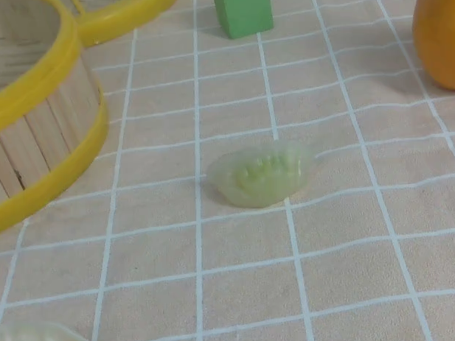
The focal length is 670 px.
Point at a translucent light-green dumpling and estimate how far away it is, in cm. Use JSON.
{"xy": [257, 174], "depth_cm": 35.4}
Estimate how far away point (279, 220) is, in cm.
34.7
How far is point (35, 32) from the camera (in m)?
0.463
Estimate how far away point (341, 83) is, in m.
0.442
